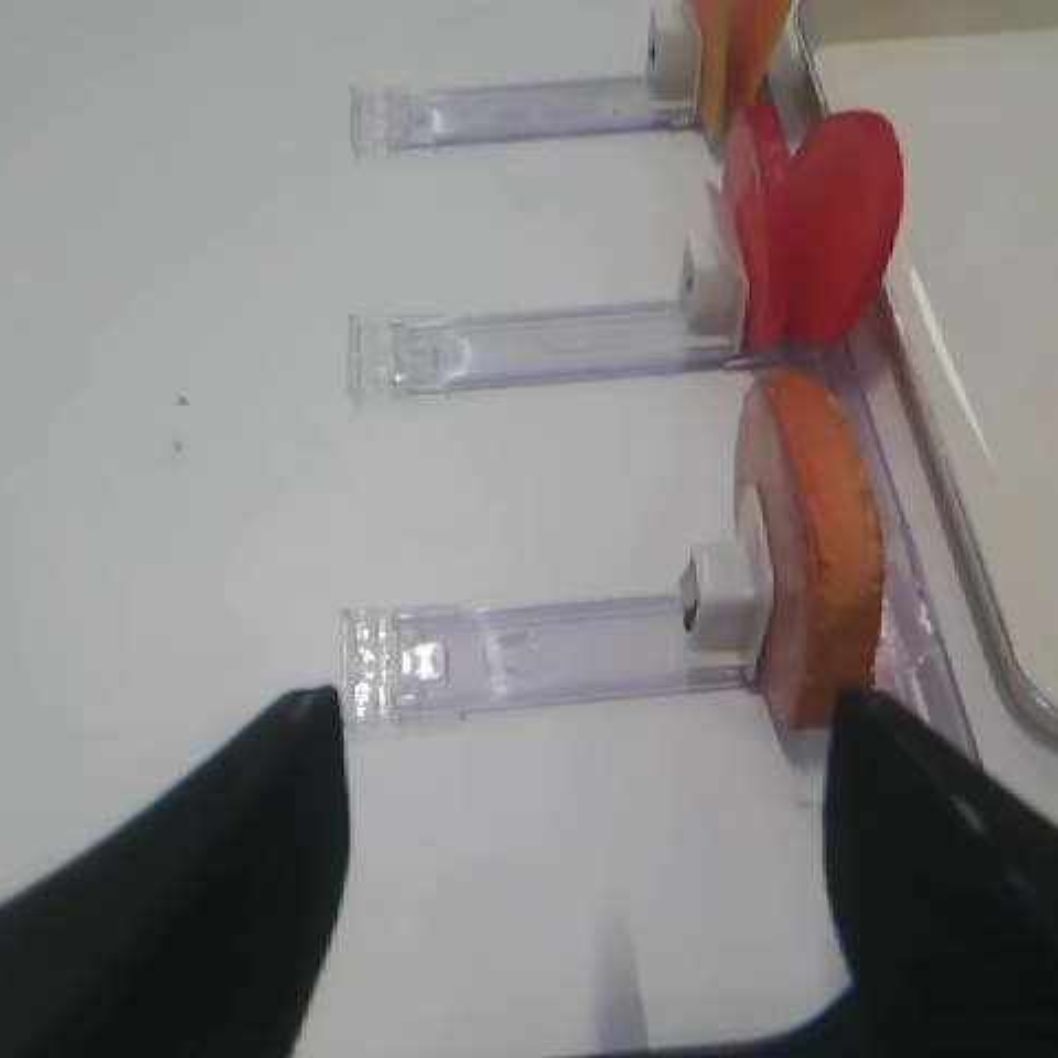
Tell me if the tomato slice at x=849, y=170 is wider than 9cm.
no
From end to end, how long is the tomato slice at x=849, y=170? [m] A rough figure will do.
Probably 0.08m.
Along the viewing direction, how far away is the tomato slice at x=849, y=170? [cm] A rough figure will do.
About 36cm.
